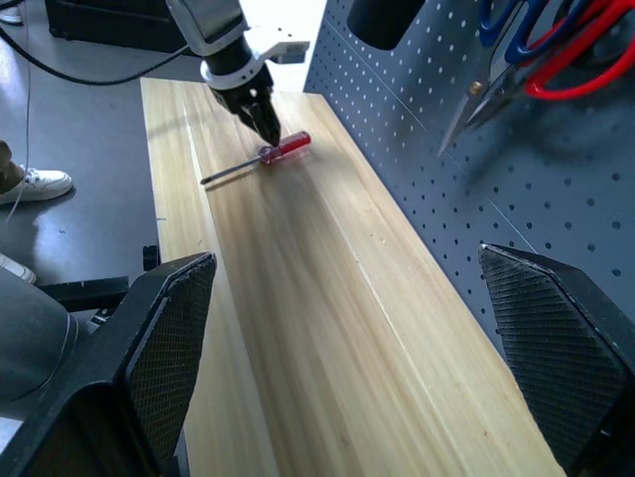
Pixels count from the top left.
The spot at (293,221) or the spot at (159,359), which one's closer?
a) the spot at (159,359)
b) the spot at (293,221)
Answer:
a)
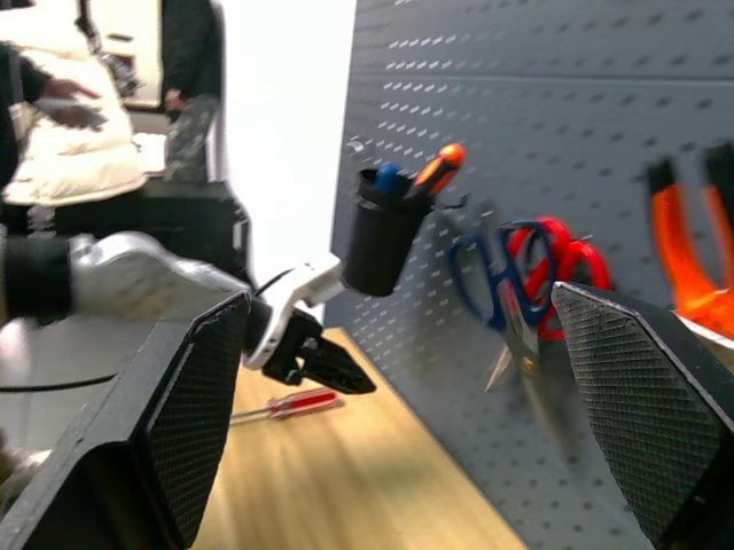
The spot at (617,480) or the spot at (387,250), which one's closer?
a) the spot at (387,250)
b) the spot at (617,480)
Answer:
b)
